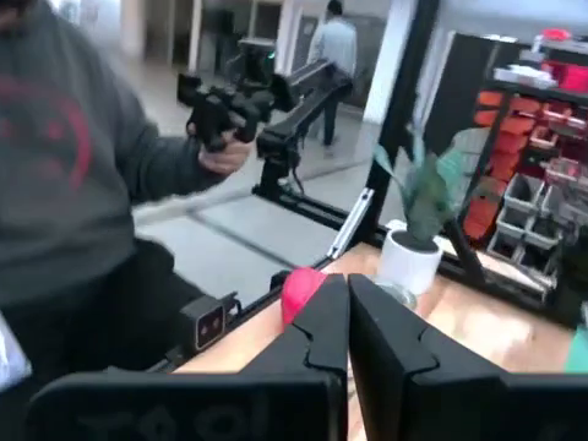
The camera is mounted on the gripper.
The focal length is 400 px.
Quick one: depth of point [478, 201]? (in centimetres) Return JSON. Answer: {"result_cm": 252.8}
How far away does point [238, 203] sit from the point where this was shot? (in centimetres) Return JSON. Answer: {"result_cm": 307.9}
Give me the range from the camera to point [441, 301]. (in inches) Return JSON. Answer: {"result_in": 24.7}
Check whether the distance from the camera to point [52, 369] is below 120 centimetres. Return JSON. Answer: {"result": true}
